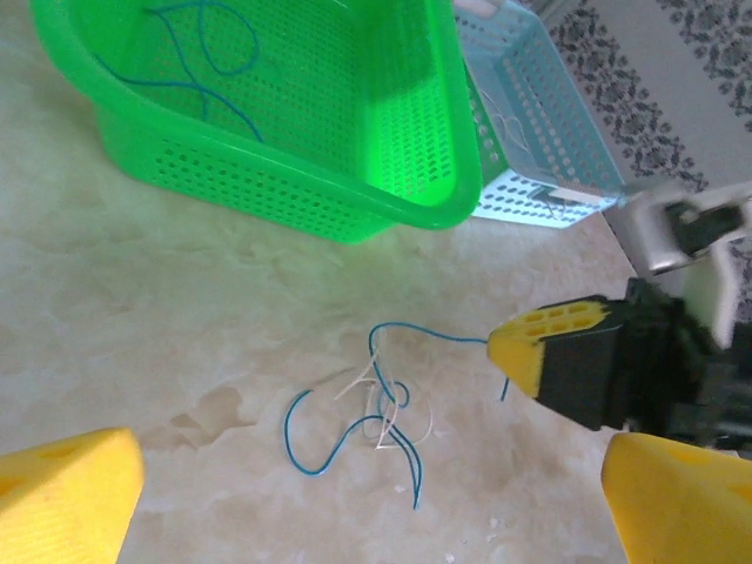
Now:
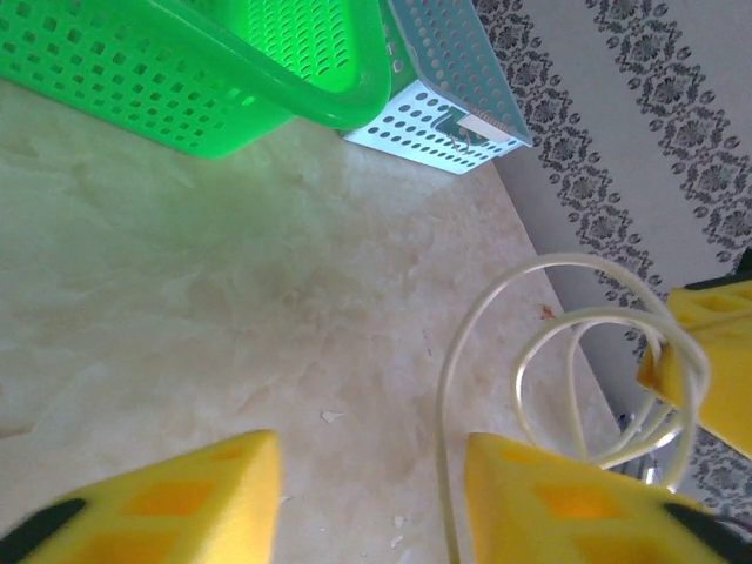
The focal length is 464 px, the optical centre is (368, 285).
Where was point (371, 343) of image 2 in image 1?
[474, 379]
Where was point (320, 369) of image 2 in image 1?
[432, 397]
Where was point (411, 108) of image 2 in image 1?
[508, 187]
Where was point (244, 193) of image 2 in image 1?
[377, 266]
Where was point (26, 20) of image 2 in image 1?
[259, 188]
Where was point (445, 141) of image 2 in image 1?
[543, 206]
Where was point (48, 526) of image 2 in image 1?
on the gripper
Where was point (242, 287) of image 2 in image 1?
[376, 335]
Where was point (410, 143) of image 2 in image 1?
[511, 210]
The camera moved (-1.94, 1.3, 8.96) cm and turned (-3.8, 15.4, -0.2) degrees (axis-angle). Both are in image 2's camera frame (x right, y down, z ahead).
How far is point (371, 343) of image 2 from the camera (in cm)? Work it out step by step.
Match in image 1: (474, 379)
Lens distortion: small
With the camera's turn undone = (474, 379) rotated by (3.8, -15.4, 0.2) degrees = (347, 345)
Parallax in x = 347 - 371 = -24 px
Pixels from centre = 347 - 368 = -21 px
Depth = (focal length * move right - pixels from centre * move ahead) / parallax = (464 * (-1.94) - (-21) * 8.96) / (-24) = (-900.16 - (-188.16)) / (-24) = -712 / (-24) = 29.7 cm
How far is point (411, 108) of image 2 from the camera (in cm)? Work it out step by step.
Match in image 1: (508, 187)
Lens distortion: small
With the camera's turn undone = (508, 187) rotated by (3.8, -15.4, 0.2) degrees = (381, 159)
Parallax in y = 159 - 108 = 51 px
Pixels from centre = 159 - 285 = -126 px
Depth = (focal length * move down - pixels from centre * move ahead) / parallax = (464 * 1.3 - (-126) * 8.96) / 51 = (603.2 - (-1128.96)) / 51 = 1732.16 / 51 = 34.0 cm
